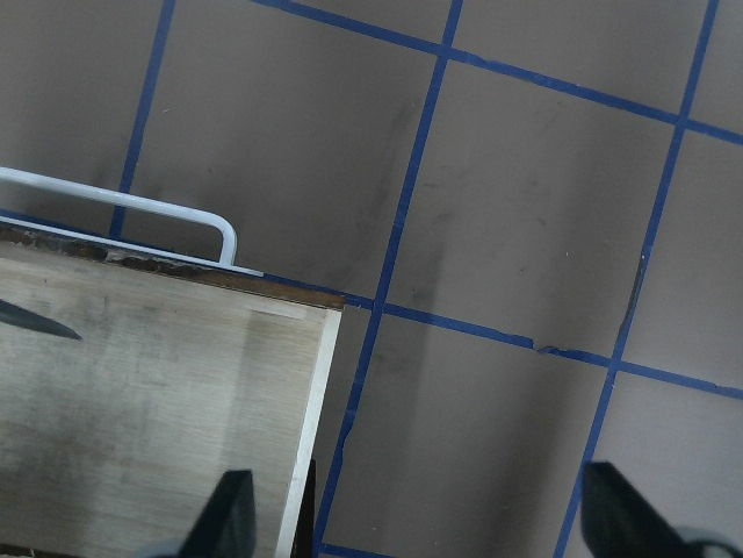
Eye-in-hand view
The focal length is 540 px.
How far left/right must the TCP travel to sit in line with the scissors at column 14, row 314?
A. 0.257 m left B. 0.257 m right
A. 0.257 m left
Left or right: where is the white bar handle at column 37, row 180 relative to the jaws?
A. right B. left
B. left
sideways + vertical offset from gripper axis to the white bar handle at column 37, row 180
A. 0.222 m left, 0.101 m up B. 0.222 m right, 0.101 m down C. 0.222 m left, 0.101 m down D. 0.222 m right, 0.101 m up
A. 0.222 m left, 0.101 m up
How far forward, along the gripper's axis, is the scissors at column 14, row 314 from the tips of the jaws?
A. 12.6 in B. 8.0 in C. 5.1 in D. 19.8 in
B. 8.0 in
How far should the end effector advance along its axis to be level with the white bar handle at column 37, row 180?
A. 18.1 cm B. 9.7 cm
A. 18.1 cm
